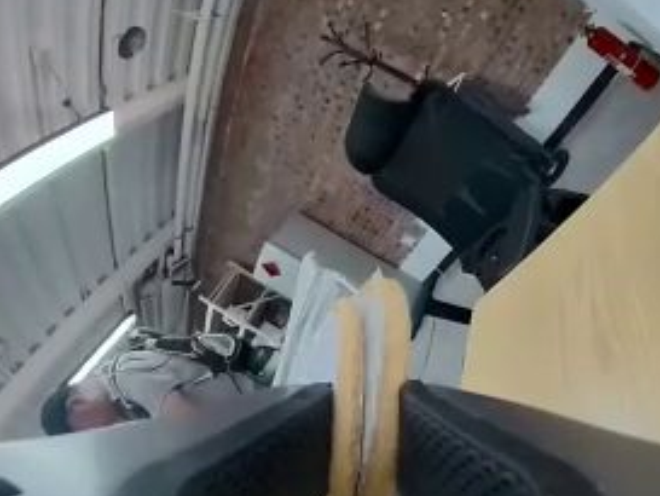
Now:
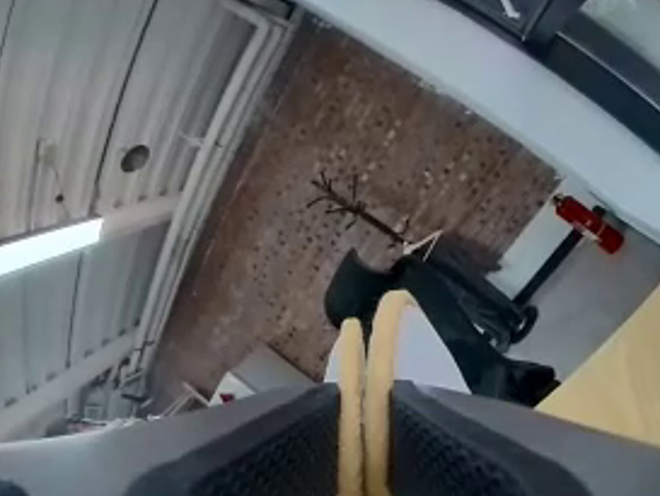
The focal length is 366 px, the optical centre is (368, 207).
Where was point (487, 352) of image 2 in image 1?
[517, 179]
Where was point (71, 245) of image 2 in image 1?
[88, 144]
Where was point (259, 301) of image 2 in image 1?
[287, 170]
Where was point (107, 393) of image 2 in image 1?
[158, 283]
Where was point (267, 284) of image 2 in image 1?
[291, 152]
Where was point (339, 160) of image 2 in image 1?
[348, 11]
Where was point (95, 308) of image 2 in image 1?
[130, 203]
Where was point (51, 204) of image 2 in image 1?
[60, 109]
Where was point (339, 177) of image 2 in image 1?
[350, 29]
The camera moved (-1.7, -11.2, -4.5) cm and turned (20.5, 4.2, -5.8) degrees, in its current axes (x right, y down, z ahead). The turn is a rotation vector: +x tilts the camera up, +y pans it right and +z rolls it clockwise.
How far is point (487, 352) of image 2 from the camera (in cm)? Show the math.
Match in image 1: (517, 179)
Lens distortion: too large to triangulate
Depth ≈ 100.4 cm
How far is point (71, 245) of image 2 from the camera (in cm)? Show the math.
Match in image 1: (88, 144)
Lens distortion: too large to triangulate
Depth ≈ 177.1 cm
